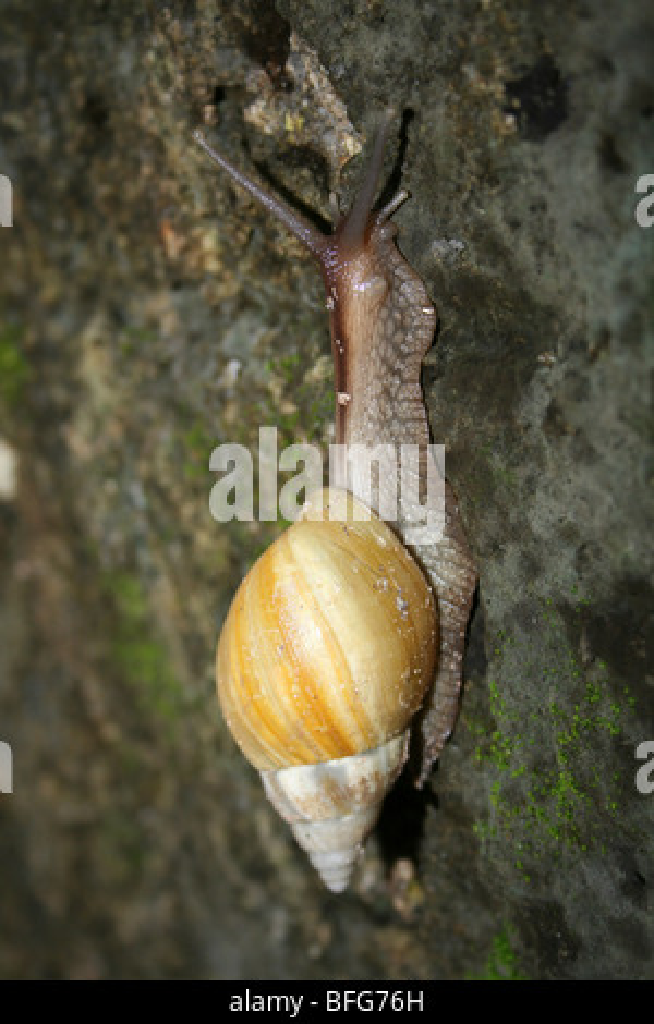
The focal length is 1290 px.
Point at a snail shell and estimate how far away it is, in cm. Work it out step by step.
Pixel: (330, 672)
Edges: (321, 876), (334, 489)
Apparent size = sqrt((334 - 321)^2 + (876 - 489)^2) = 387 px
Real size: about 5.4 cm
Distance from the camera = focal length * real size / apparent size = 1290 * 5.4 / 387 = 18.0 cm
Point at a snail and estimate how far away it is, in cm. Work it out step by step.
Pixel: (352, 571)
Edges: (332, 885), (384, 120)
Apparent size = sqrt((384 - 332)^2 + (885 - 120)^2) = 767 px
Real size: about 10.9 cm
Distance from the camera = focal length * real size / apparent size = 1290 * 10.9 / 767 = 18.3 cm
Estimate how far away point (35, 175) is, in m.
0.245
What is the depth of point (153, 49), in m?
0.213
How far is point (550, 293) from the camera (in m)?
0.177
